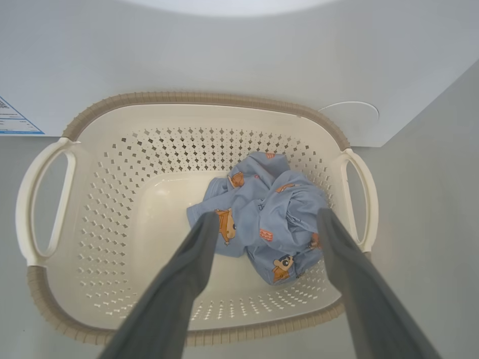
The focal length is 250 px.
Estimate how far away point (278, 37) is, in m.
0.217
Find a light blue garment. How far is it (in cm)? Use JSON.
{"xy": [267, 209], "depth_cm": 25.5}
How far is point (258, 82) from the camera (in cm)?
26.5
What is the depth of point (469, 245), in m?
0.411
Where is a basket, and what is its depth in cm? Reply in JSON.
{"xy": [148, 144], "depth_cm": 29.9}
